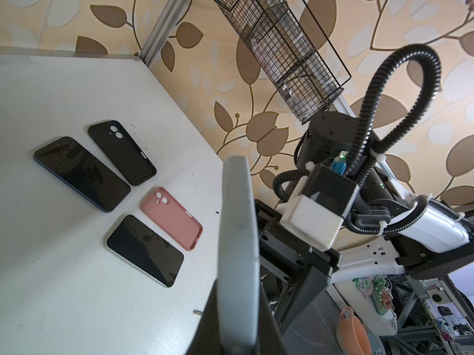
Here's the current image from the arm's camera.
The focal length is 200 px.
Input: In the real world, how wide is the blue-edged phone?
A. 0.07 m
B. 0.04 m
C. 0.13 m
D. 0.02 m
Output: A.
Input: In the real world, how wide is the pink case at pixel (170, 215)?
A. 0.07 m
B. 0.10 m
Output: A.
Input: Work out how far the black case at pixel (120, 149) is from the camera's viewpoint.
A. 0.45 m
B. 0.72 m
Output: A.
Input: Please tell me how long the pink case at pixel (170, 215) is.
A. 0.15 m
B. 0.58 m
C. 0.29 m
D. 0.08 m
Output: A.
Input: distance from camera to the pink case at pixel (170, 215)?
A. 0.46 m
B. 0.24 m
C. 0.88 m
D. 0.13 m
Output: A.
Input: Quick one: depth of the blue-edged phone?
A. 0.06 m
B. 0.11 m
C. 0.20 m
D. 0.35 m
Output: D.
